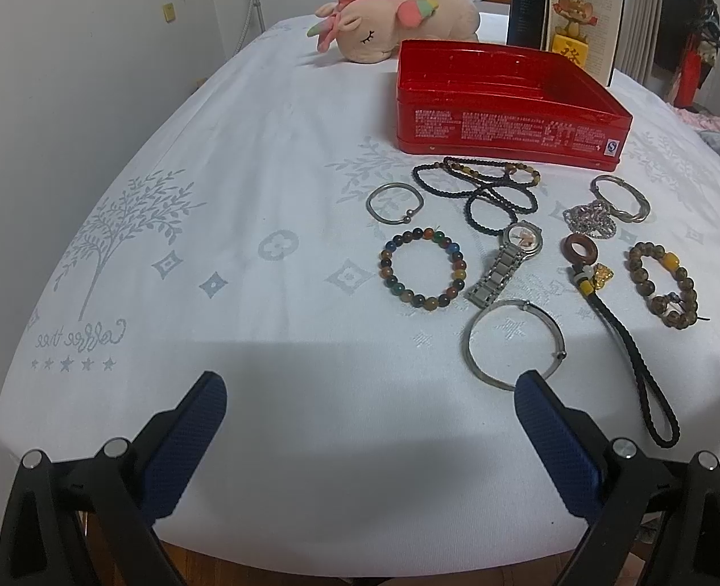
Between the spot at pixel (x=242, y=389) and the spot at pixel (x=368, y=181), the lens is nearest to the spot at pixel (x=242, y=389).
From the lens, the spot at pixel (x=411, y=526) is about 6 inches away.
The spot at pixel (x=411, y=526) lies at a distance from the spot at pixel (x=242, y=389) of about 5 inches.
